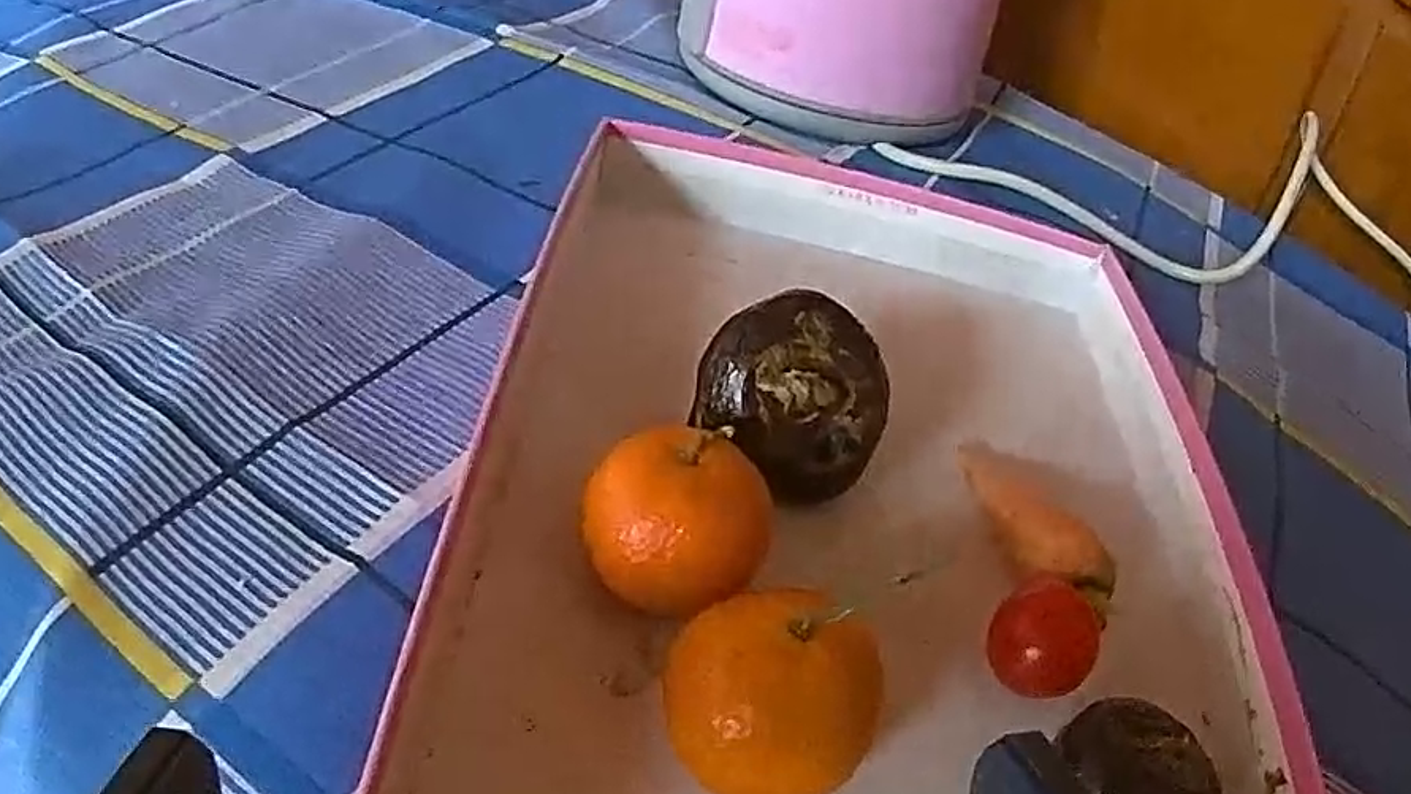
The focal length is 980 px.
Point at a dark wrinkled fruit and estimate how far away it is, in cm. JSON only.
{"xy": [800, 393], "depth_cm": 21.4}
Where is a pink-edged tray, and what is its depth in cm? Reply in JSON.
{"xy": [428, 623], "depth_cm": 16.7}
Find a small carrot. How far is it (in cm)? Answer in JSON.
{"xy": [1038, 523], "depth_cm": 22.0}
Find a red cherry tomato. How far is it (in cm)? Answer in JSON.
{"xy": [1045, 639], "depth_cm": 18.9}
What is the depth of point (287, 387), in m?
0.242
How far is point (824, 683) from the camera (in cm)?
15.8
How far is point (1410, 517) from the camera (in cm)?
29.0
